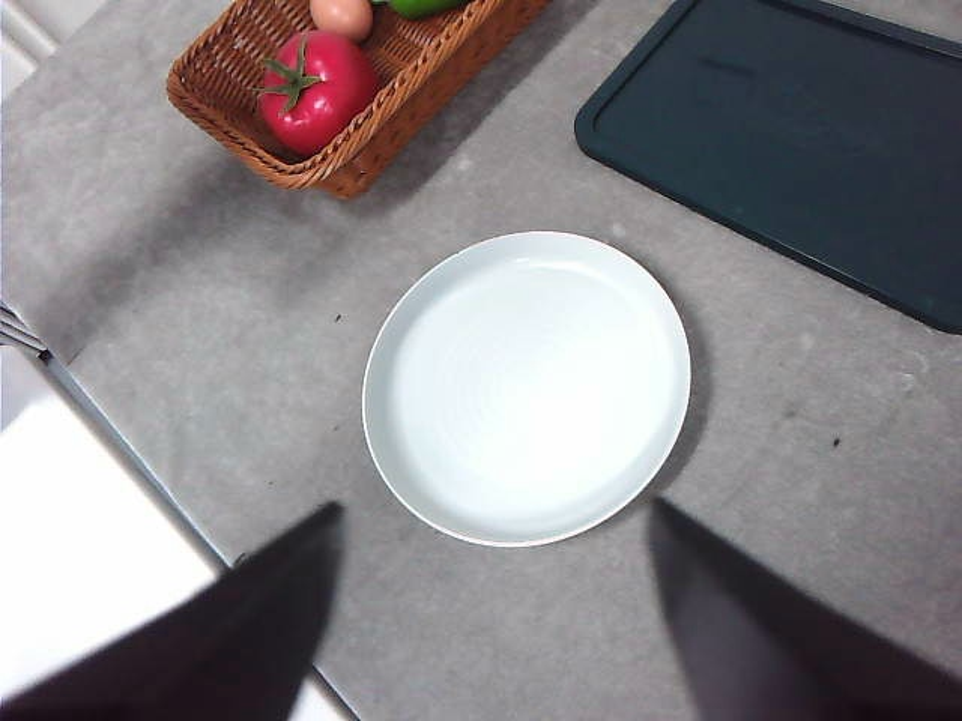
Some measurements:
TCP correction for the tomato @ column 319, row 81 (centimeters):
11.5 to the left, 8.0 up
TCP correction for the dark tray @ column 800, row 120 (centimeters):
18.0 to the right, 5.8 up
the round white plate @ column 529, row 374 horizontal offset from tool tip (centimeters):
2.1 to the right
